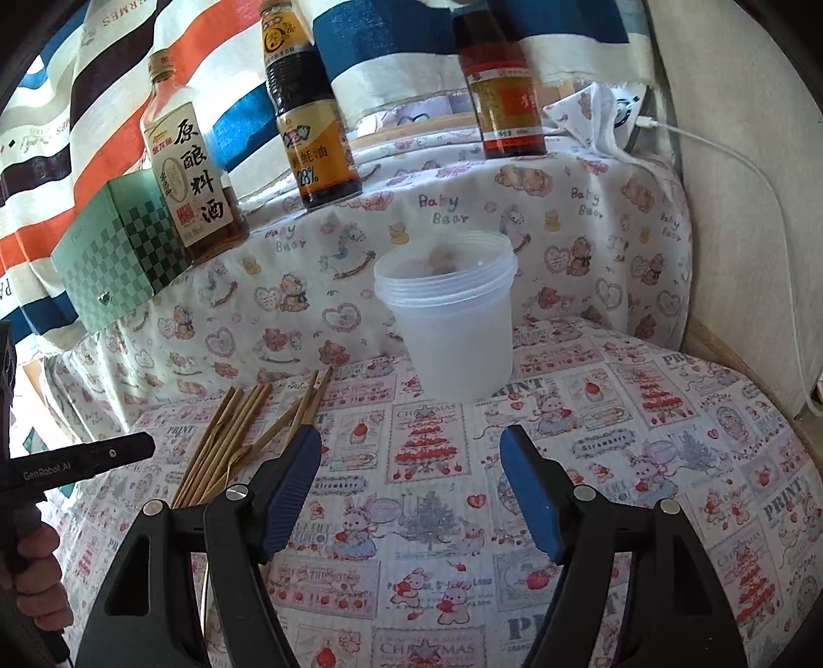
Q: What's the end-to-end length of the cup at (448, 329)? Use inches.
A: Around 5.4 in.
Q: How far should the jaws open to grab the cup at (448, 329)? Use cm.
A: Around 7.5 cm.
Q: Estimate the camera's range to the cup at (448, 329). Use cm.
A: Around 18.2 cm.
